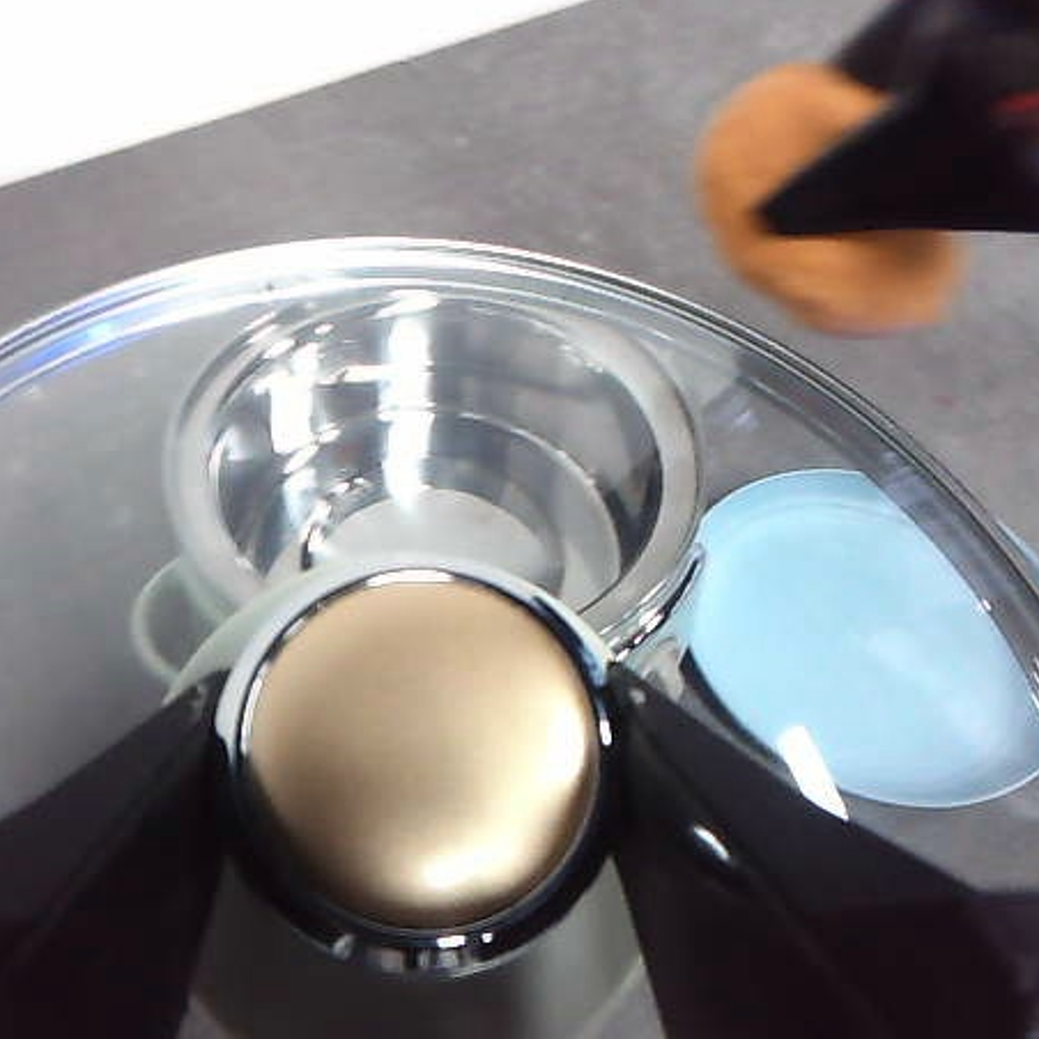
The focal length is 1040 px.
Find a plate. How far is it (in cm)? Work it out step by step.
Location: (860, 651)
Endpoints: (726, 496), (972, 803)
Apparent span = sqrt((972 - 726)**2 + (803 - 496)**2) = 393 px
True span ~ 19.4 cm
Distance from the camera = focal length * true span / apparent span = 1040 * 19.4 / 393 = 51.3 cm
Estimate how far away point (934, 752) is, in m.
0.511
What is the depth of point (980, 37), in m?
0.256
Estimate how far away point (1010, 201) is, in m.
0.267
